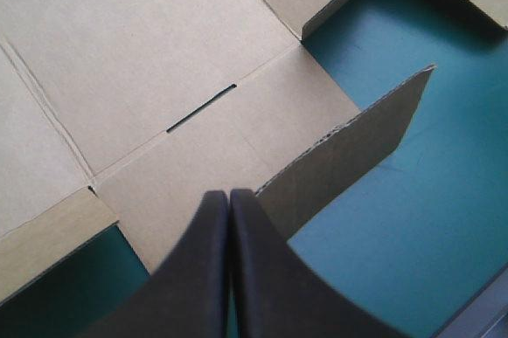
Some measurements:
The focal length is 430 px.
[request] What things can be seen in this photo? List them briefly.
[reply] Unfolded brown cardboard, blue-green surface, dark gripper fingers
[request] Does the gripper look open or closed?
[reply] Closed, or very nearly
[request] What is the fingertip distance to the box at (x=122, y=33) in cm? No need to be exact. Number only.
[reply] 23
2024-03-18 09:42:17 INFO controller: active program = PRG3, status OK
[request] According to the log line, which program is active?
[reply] The active program is PRG3.
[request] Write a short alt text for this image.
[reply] A dark gripper reaches over a partly unfolded piece of brown cardboard on a blue-green surface.
